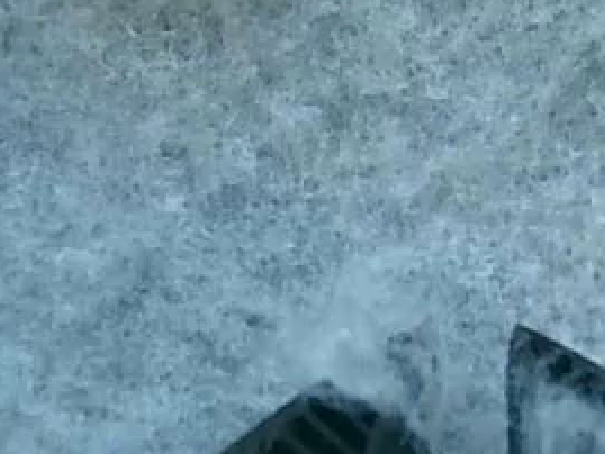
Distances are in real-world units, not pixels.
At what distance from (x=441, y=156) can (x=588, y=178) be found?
2.0 cm

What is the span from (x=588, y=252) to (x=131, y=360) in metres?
0.06

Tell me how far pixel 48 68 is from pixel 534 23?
6.7 cm

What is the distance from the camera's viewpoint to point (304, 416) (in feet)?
0.38

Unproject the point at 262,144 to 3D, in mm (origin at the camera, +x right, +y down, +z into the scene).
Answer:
(-5, -11, 139)

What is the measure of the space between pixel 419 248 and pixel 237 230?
25mm

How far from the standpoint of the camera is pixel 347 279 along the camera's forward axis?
0.445 feet

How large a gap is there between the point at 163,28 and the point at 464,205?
0.157 ft

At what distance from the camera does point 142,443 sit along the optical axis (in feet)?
0.46

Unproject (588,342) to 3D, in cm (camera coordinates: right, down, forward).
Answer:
(3.7, 1.5, 12.8)

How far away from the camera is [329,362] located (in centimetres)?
13.6

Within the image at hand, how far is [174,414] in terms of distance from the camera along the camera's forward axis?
5.54 inches

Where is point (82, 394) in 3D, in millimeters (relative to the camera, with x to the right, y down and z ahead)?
(-29, 22, 144)

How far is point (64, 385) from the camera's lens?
0.14 meters

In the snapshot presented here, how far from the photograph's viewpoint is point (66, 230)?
0.476 feet

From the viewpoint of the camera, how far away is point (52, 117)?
0.479 feet

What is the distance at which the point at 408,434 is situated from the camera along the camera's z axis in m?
0.13
